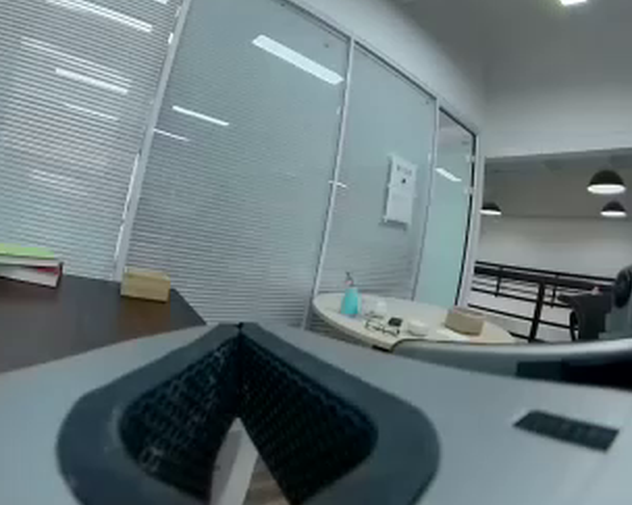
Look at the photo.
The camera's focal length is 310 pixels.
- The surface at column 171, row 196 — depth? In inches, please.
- About 48.7 in
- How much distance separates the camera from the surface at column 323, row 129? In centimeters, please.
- About 173.3 cm
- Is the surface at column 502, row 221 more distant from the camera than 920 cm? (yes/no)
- No
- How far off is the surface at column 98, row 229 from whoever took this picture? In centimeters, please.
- About 106.7 cm
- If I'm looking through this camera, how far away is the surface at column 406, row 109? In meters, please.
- About 2.265 m
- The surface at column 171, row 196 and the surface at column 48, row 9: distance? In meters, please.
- About 0.977 m
